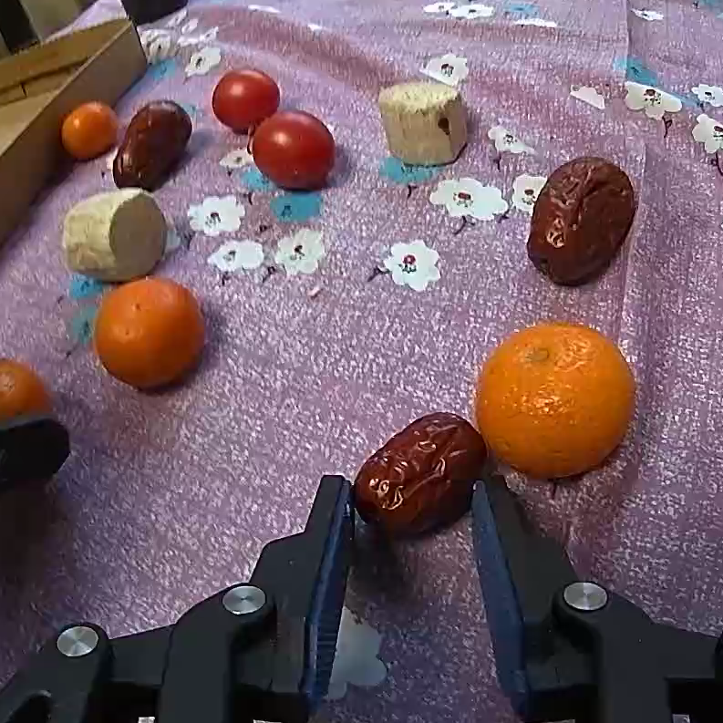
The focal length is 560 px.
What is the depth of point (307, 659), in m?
0.071
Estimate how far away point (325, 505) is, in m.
0.109
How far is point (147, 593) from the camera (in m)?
0.122
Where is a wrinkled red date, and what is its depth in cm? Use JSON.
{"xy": [419, 470], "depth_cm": 11.9}
